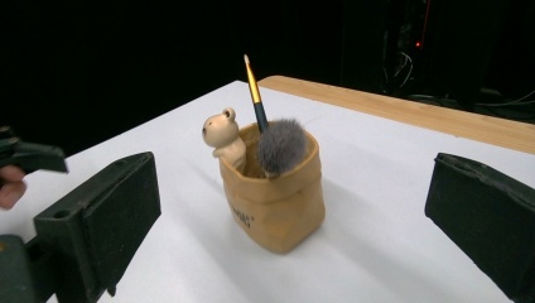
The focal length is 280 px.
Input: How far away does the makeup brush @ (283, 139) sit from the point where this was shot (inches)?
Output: approx. 5 in
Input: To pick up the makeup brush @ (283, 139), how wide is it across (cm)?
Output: approx. 2 cm
